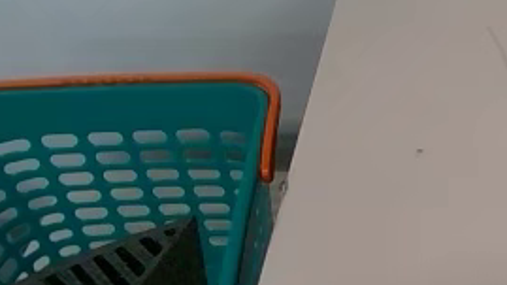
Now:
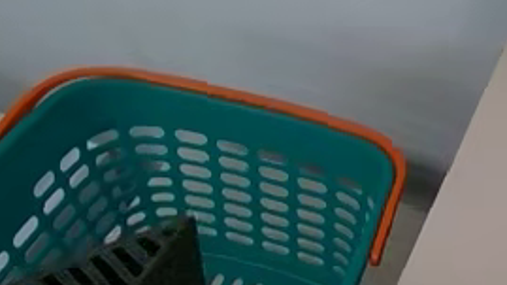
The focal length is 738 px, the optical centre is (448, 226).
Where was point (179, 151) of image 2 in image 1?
[53, 161]
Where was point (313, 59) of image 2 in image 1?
[176, 51]
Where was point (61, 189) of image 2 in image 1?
out of view
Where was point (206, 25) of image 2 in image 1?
[58, 49]
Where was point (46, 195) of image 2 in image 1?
out of view
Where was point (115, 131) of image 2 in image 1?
out of view
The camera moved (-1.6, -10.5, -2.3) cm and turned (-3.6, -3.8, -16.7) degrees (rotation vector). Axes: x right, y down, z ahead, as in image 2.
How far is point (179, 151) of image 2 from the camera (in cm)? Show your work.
Same point in image 1: (53, 161)
Lens distortion: small
Without the rotation = (53, 161) rotated by (3.6, 3.8, 16.7) degrees = (150, 15)
Shift in y = 15 - 151 = -136 px
Pixels from centre = 15 - 226 = -211 px
Depth = (focal length * move down - pixels from centre * move ahead) / shift = (738 * (-10.5) - (-211) * (-2.3)) / (-136) = (-7749 - 485.3) / (-136) = -8234.3 / (-136) = 60.5 cm
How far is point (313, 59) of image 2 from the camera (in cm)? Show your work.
Same point in image 1: (176, 51)
Lens distortion: small
Without the rotation = (176, 51) rotated by (3.6, 3.8, 16.7) degrees = (293, -59)
Shift in y = -59 - 59 = -118 px
Pixels from centre = -59 - 226 = -285 px
Depth = (focal length * move down - pixels from centre * move ahead) / shift = (738 * (-10.5) - (-285) * (-2.3)) / (-118) = (-7749 - 655.5) / (-118) = -8404.5 / (-118) = 71.2 cm
